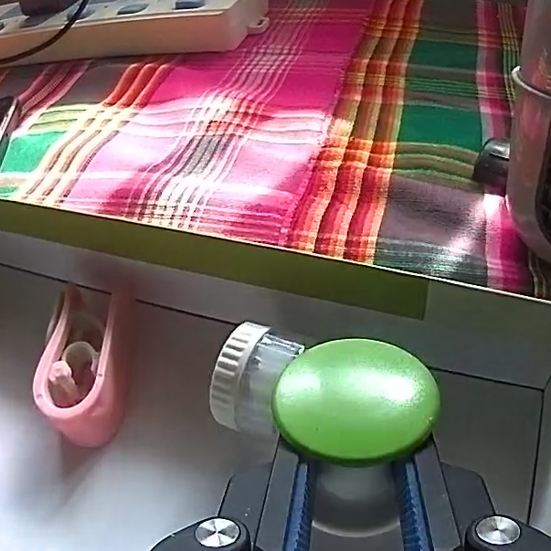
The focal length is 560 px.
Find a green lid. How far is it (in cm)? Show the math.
Position in the image: (354, 401)
Opposite edges: (272, 402), (439, 402)
Span in pixels = 439 − 272 = 167 px
Actual span ≈ 3.2 cm
Distance from the camera = focal length × actual span / span in pixels = 560 × 3.2 / 167 = 10.7 cm
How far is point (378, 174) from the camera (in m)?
0.213
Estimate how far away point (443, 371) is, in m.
0.149
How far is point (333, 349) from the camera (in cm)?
11.8
